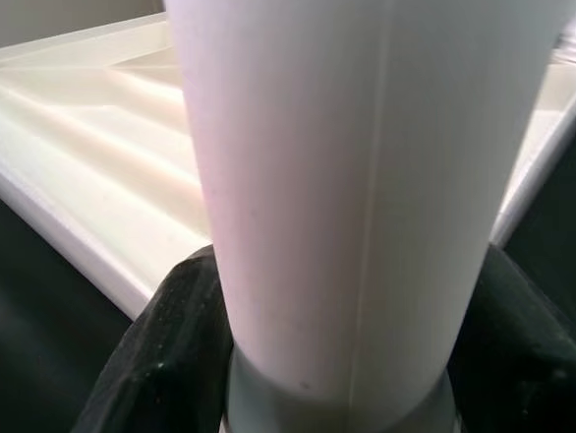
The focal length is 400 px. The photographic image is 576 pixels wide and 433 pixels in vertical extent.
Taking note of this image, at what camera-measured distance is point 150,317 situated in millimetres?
61

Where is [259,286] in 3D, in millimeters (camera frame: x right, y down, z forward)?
(-4, 9, 54)

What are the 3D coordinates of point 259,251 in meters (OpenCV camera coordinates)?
(-0.004, 0.005, 0.053)

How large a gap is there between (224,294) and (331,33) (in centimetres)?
4.0

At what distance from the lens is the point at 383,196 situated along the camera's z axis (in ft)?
0.17

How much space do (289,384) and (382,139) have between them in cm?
3.7

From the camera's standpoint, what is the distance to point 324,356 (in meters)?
0.05

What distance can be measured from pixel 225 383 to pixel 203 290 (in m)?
0.02

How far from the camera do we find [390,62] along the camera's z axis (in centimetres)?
4.5

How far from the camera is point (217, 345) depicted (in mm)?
63

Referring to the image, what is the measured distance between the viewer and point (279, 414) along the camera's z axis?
61 millimetres

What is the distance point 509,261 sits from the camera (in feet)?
0.21

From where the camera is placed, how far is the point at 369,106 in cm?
4.8

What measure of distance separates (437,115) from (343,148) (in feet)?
0.04

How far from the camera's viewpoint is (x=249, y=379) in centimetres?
6.3

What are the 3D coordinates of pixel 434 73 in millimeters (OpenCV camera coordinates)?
(17, -17, 46)

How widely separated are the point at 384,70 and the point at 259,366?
4.5 cm
